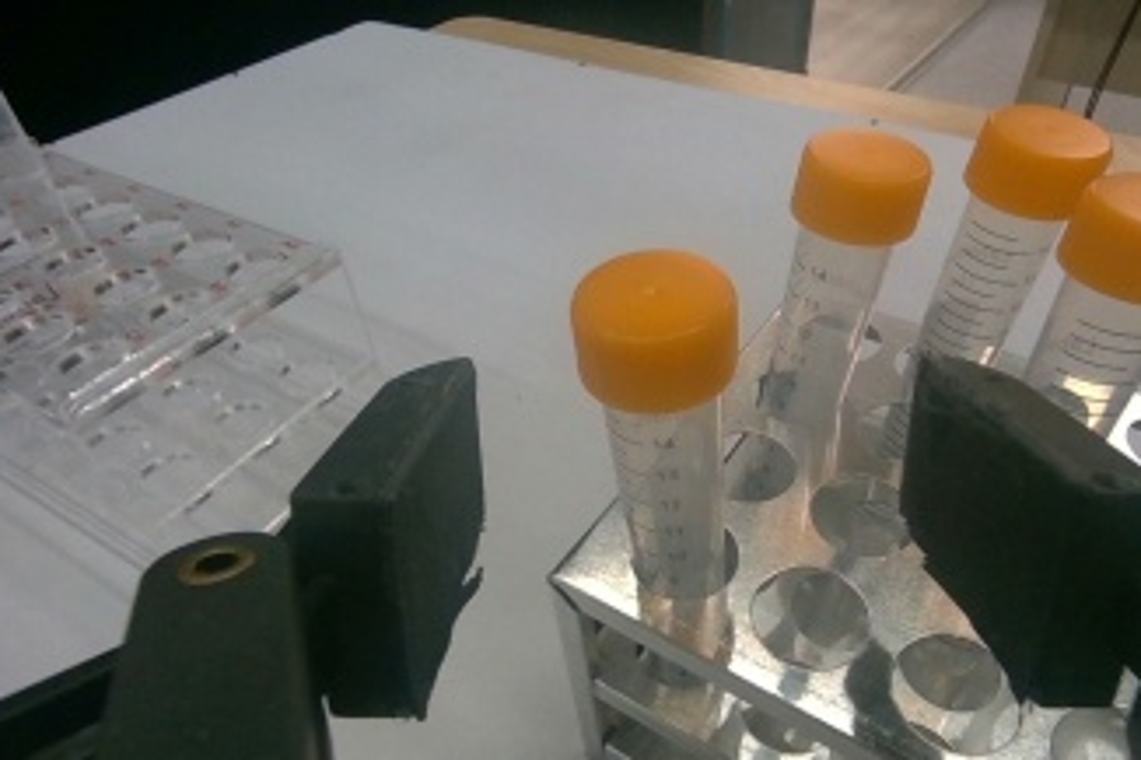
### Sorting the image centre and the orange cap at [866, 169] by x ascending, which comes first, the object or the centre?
the centre

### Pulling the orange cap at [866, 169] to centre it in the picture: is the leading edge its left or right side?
left

